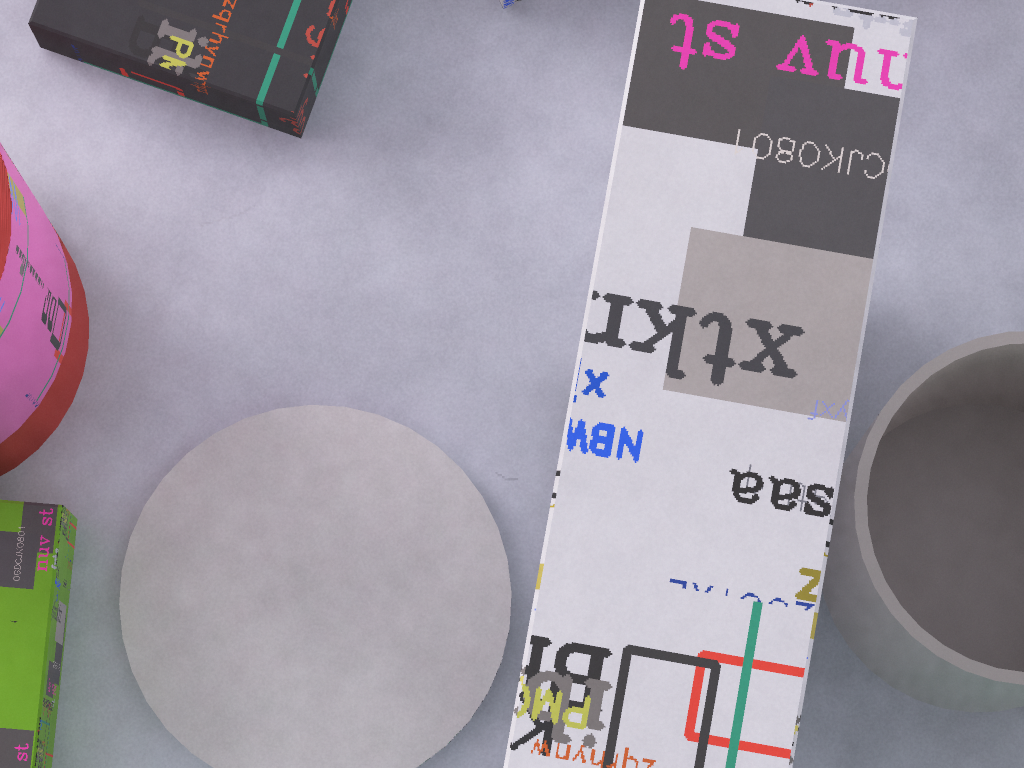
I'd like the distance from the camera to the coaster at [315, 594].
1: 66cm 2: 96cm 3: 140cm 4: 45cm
2: 96cm
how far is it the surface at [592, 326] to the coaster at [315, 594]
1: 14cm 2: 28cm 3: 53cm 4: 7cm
2: 28cm
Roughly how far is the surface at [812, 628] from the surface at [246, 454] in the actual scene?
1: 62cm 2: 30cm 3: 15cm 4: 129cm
2: 30cm
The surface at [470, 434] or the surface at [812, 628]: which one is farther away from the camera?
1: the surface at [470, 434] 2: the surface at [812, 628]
1: the surface at [470, 434]
